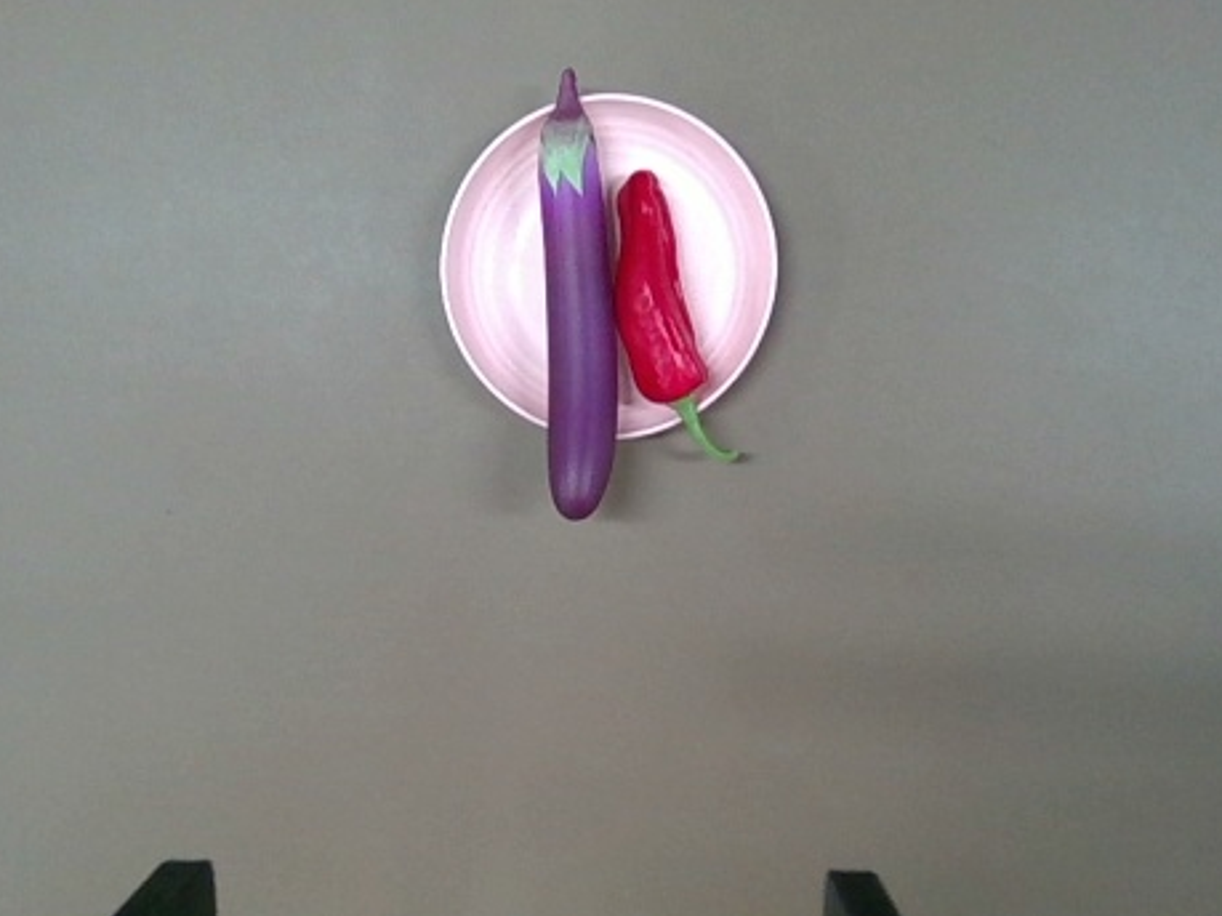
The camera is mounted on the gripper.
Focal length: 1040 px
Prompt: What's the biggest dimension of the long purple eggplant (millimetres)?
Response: 253 mm

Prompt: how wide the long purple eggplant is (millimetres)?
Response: 37 mm

